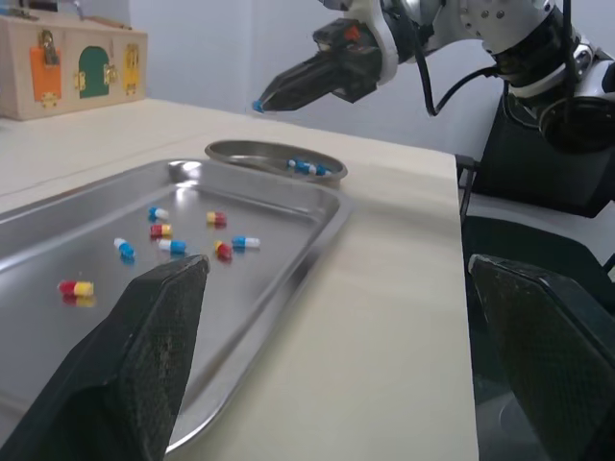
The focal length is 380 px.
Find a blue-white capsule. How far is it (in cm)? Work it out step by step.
Pixel: (176, 247)
Opposite edges: (158, 245), (185, 248)
Span in pixels = √((185 − 158)² + (248 − 245)²) = 27 px
Real span ≈ 2.1 cm
Depth = focal length × real span ÷ span in pixels = 380 × 2.1 ÷ 27 = 29.6 cm
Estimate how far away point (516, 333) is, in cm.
8.0
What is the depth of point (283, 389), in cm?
18.1
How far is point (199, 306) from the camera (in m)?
0.094
